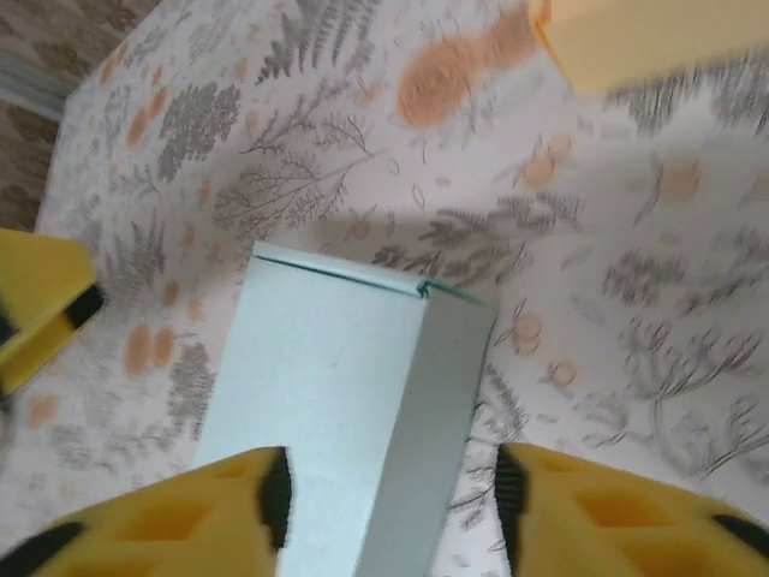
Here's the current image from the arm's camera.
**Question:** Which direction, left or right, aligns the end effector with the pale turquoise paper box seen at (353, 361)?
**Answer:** Left

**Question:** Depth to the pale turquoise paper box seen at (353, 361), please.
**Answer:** 16.0 centimeters

